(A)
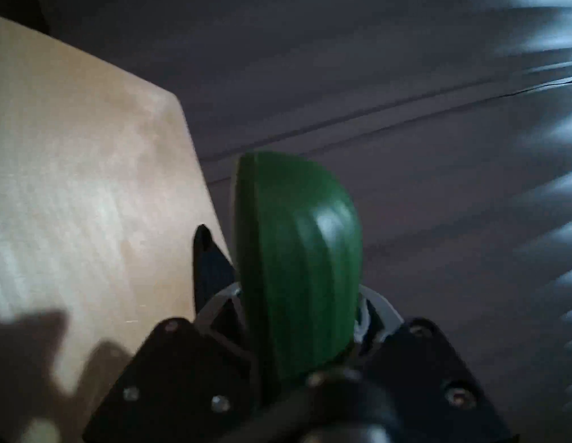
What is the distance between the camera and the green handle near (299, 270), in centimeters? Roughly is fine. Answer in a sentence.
The green handle near (299, 270) appears at a camera distance of 7 cm.
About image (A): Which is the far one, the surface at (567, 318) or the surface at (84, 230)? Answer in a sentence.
From the camera's viewpoint, the farther of the surface at (567, 318) and the surface at (84, 230) is the surface at (567, 318).
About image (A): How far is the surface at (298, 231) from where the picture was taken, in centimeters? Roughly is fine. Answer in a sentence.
The camera sees the surface at (298, 231) at a depth of 7 cm.
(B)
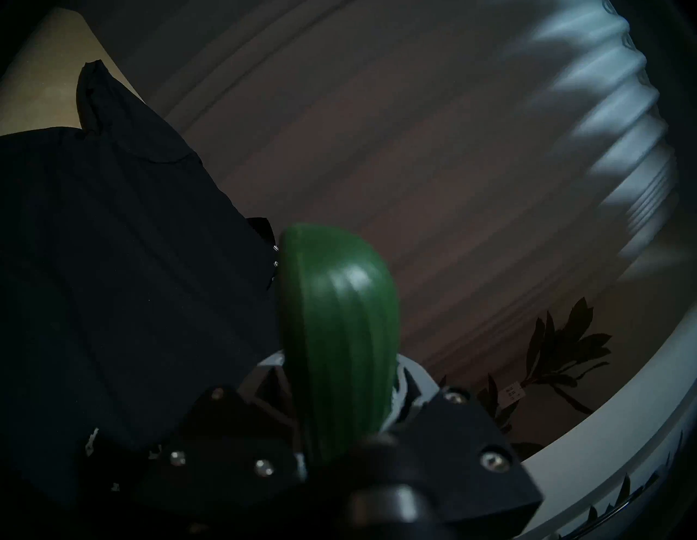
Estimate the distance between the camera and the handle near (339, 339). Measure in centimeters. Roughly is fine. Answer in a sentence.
From the lens, the handle near (339, 339) is about 7 cm away.
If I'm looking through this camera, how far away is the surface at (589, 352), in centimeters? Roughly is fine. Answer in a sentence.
The camera sees the surface at (589, 352) at a depth of 96 cm.
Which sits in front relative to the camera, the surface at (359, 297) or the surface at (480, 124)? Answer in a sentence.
Looking at the surface at (359, 297) and the surface at (480, 124), the camera sits closer to the surface at (359, 297).
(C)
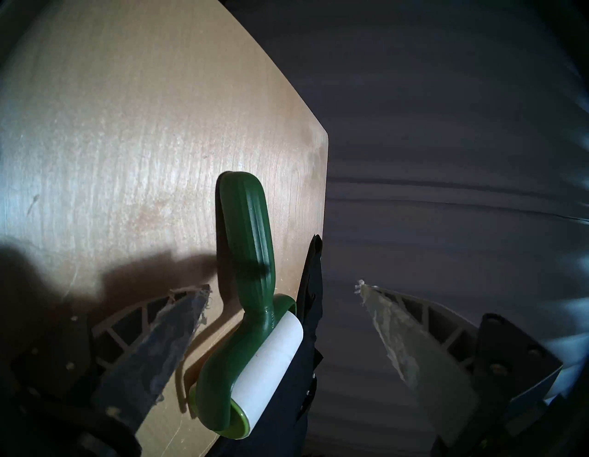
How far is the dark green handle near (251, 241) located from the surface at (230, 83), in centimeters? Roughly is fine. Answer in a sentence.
The vector from the dark green handle near (251, 241) to the surface at (230, 83) has a length of 10 cm.
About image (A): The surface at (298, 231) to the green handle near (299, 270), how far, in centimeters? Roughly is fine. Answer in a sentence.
Measured point to point, the surface at (298, 231) and the green handle near (299, 270) are 1 cm apart.
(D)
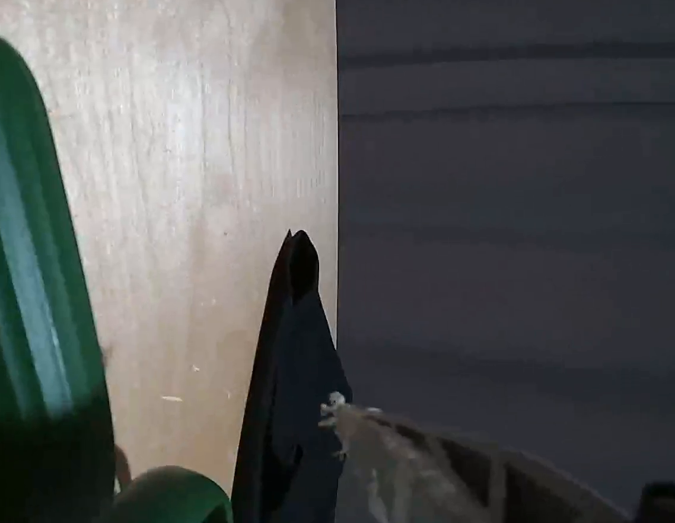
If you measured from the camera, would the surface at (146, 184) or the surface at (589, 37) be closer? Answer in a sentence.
Between the surface at (146, 184) and the surface at (589, 37), the one closer to the camera is the surface at (146, 184).
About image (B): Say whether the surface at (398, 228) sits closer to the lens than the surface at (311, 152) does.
no
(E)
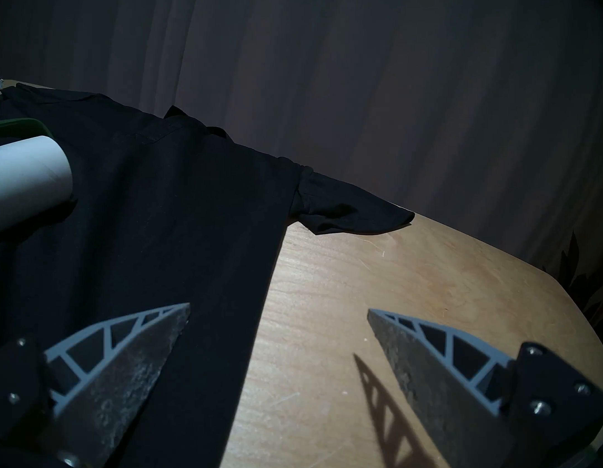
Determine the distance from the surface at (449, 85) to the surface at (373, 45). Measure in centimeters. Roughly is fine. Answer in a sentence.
In the real scene, the surface at (449, 85) and the surface at (373, 45) are separated by 27 cm, point to point.
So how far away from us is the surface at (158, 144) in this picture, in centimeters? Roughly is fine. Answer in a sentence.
The camera is separated from the surface at (158, 144) by 27 cm.
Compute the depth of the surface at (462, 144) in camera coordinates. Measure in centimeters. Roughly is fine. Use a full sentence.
The distance between the camera and the surface at (462, 144) comes out to 85 cm.
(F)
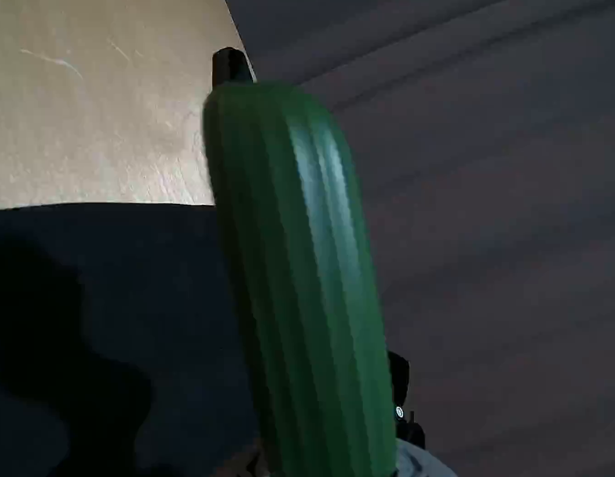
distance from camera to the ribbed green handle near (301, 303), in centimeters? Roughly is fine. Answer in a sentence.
In camera coordinates, the ribbed green handle near (301, 303) has a depth of 8 cm.
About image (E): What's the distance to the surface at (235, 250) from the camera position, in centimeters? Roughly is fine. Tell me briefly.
The depth at the surface at (235, 250) is 17 cm.
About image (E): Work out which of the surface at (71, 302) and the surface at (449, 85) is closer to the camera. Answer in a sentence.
Depth-wise, of the surface at (71, 302) and the surface at (449, 85), the nearer is the surface at (71, 302).
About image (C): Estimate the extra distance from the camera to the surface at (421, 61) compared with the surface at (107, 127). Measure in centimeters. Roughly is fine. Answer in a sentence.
The depth of the surface at (421, 61) exceeds that of the surface at (107, 127) by 71 cm.
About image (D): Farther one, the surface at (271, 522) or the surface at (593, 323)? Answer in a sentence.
Of the surface at (271, 522) and the surface at (593, 323), the more remote from the camera is the surface at (593, 323).
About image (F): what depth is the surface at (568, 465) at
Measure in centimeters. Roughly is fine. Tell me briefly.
The surface at (568, 465) is at a depth of 97 cm.
